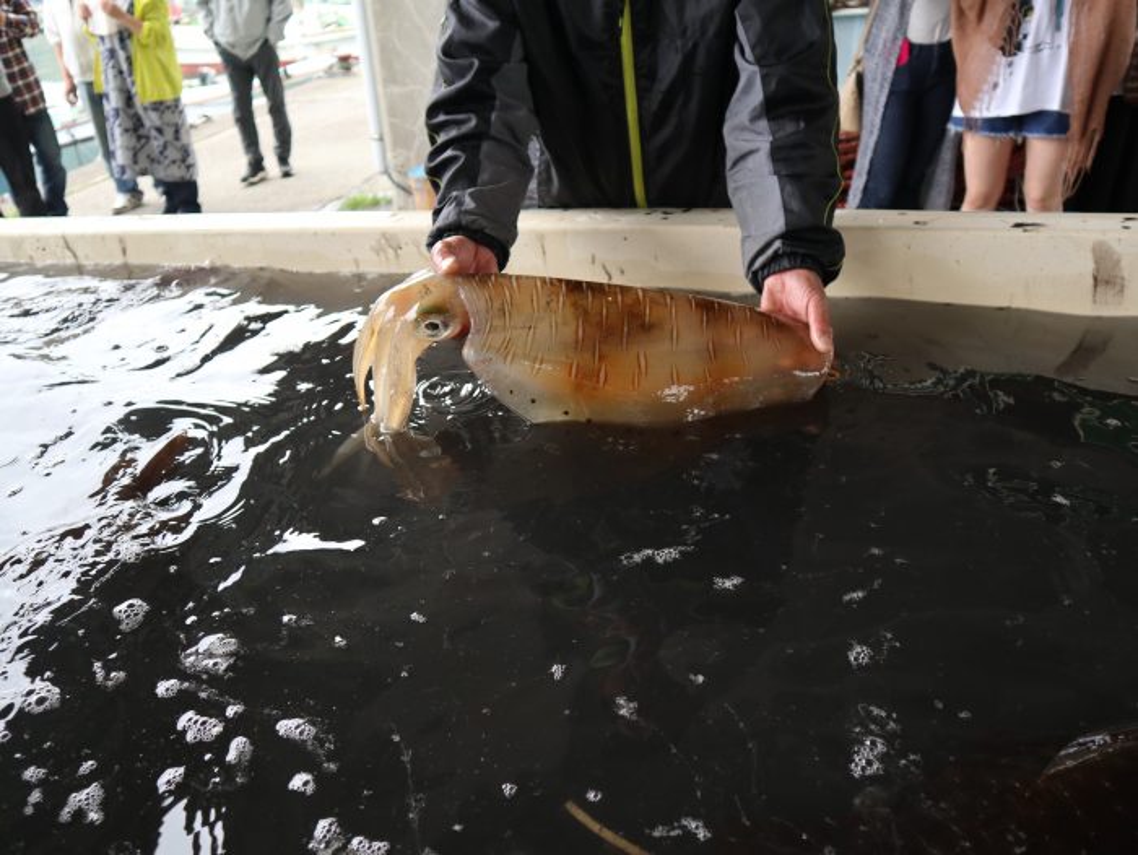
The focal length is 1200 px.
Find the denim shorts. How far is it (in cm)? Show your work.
Location: (1018, 125)
Edge pixels: (951, 125), (1070, 125)
Size in pixels = 1070 - 951 = 119 px
Actual size ~ 43.8 cm
Distance = focal length * actual size / size in pixels = 1200 * 43.8 / 119 = 441.7 cm
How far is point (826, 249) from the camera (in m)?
3.380
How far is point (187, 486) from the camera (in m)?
3.225
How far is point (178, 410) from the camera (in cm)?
350.1
